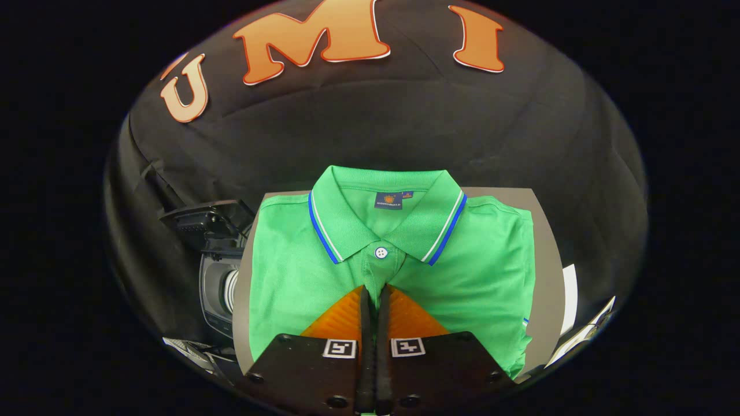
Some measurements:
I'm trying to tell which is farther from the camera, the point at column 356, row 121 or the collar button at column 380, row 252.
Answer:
The point at column 356, row 121
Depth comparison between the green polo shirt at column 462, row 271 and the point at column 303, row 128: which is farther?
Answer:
The point at column 303, row 128
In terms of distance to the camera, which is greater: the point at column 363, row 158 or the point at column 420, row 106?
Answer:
The point at column 363, row 158
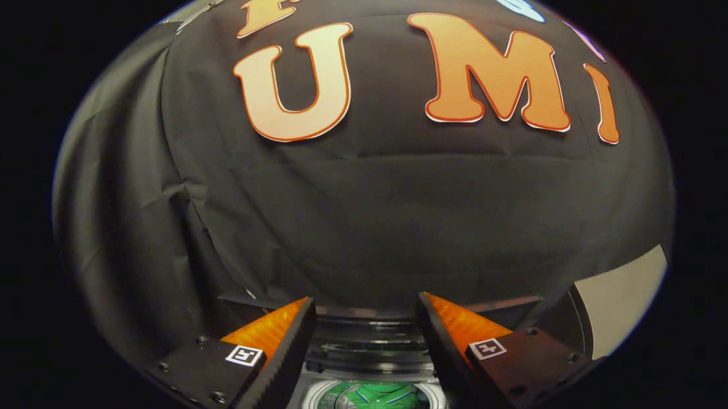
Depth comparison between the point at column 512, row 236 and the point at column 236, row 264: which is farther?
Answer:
The point at column 236, row 264
